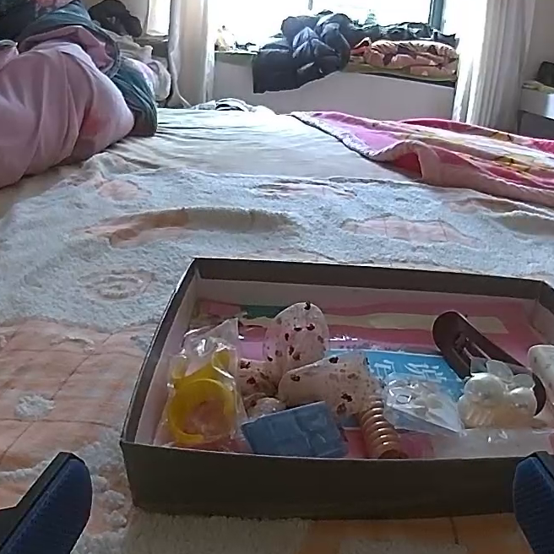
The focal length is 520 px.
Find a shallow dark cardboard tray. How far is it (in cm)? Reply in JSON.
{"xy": [384, 492], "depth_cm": 21.9}
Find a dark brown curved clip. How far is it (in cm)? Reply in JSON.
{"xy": [460, 340], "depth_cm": 35.2}
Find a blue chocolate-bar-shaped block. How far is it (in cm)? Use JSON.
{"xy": [294, 431], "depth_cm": 23.1}
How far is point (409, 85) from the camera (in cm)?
274.4
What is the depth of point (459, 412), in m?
0.280
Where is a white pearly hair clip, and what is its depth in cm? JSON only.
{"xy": [492, 405], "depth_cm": 27.1}
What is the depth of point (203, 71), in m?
2.474
